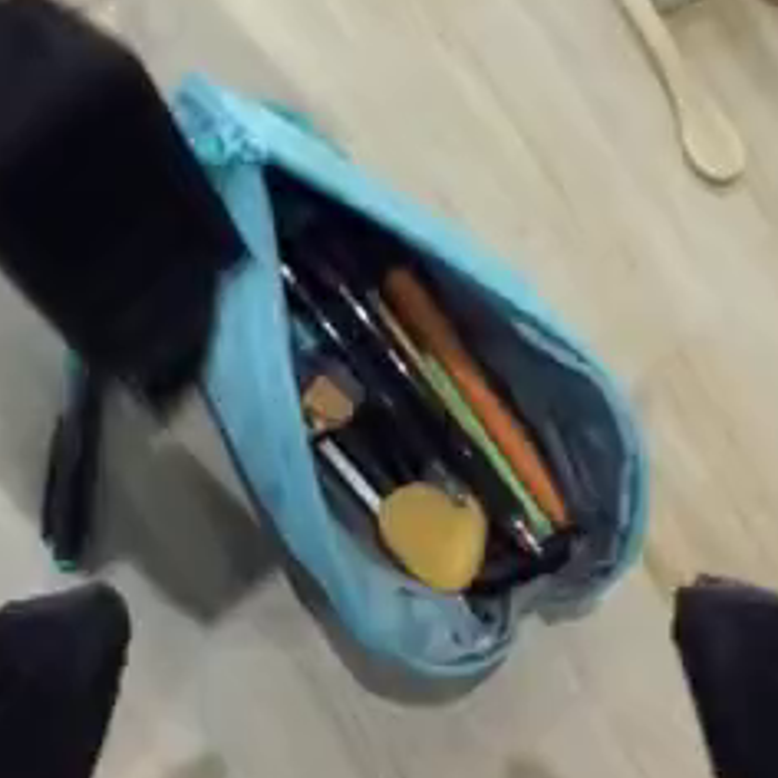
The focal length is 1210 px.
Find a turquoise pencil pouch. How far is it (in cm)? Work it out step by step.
Location: (433, 631)
Edges: (179, 92), (559, 614)
Span in the image = √((559 - 179)² + (614 - 92)²) = 646 px
Real span ≈ 22.2 cm
Distance = focal length × real span / span in the image = 1210 × 22.2 / 646 = 41.6 cm
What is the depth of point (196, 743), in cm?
42.9
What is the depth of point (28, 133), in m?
0.19
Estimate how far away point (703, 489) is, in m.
0.48
